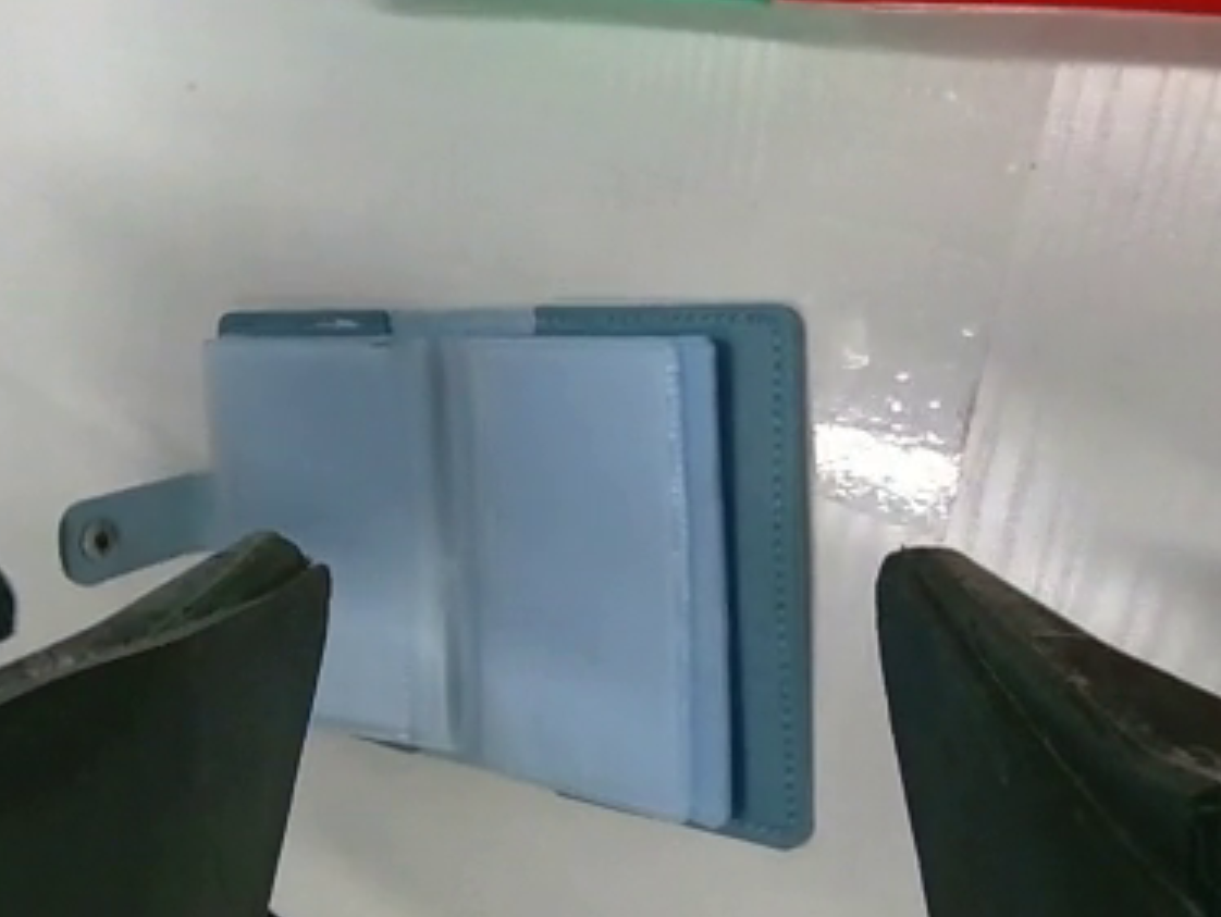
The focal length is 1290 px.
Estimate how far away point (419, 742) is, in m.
0.293
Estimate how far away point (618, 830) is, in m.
0.269
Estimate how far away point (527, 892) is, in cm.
28.6
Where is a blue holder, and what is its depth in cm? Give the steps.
Location: (537, 500)
Endpoints: (435, 314), (435, 752)
Size in pixels = 752 - 314 = 438 px
True size: about 9.8 cm
Depth = focal length * true size / size in pixels = 1290 * 9.8 / 438 = 28.9 cm
